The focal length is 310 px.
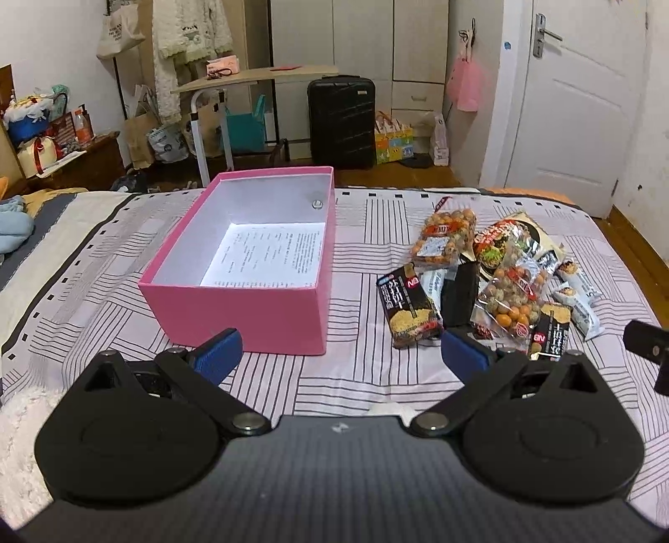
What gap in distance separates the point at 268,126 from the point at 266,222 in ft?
4.297

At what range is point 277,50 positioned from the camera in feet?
4.518

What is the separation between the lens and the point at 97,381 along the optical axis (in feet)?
0.224

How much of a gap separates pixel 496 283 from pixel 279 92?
1.609 metres

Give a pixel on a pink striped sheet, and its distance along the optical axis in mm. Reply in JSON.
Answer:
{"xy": [356, 376], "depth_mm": 316}

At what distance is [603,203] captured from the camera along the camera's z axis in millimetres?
1309

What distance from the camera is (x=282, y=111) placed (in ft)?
5.272

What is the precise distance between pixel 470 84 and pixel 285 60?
37.98 inches

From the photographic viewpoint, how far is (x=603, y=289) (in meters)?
0.380

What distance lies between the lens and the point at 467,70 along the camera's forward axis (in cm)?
118.7

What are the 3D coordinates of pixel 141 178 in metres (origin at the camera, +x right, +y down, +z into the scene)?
(-0.803, -0.333, 1.063)

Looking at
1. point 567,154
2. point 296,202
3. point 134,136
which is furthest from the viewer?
point 134,136

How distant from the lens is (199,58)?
3.797 ft

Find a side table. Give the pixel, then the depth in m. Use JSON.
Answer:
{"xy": [251, 79], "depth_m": 0.850}

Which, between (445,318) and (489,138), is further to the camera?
(489,138)

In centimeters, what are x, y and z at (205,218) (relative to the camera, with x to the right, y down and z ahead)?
(-20.6, -6.5, 45.1)

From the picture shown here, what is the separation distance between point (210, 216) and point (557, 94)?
1490mm

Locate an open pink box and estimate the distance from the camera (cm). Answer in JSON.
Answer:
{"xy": [234, 315], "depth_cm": 29.7}

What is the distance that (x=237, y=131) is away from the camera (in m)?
1.411

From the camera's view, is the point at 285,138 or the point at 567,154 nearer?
the point at 567,154

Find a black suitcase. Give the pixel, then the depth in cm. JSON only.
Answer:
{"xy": [341, 121], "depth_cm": 151.6}
